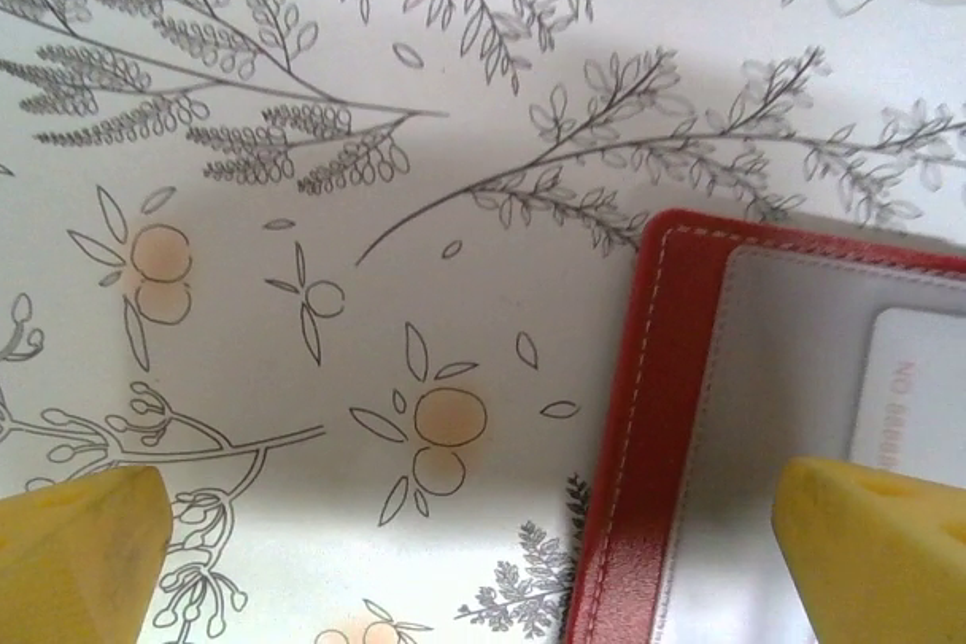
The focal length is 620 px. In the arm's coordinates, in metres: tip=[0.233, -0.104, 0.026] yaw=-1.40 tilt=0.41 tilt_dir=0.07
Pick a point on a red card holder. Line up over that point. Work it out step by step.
Red card holder: pixel (649, 407)
Where the gripper would land: (469, 451)
Error right in the image: about 0.032 m
Error up in the image: about 0.008 m
Image right, in the arm's axes = (cos(yaw), sin(yaw)) = (cos(-1.40), sin(-1.40)) = (0.170, -0.985)
Image up, in the arm's axes = (-sin(yaw), cos(yaw)) = (0.985, 0.170)
Move = error right * image right + error up * image up = 0.032 * (0.170, -0.985) + 0.008 * (0.985, 0.170) = (0.013, -0.030) m
New position = tip + move = (0.233, -0.104) + (0.013, -0.030) = (0.246, -0.134) m
Distance to move = sqrt(0.013^2 + (-0.030)^2) = 0.033 m
Lined up to begin with (within 0.02 m)? 0.033 >= 0.02, so no
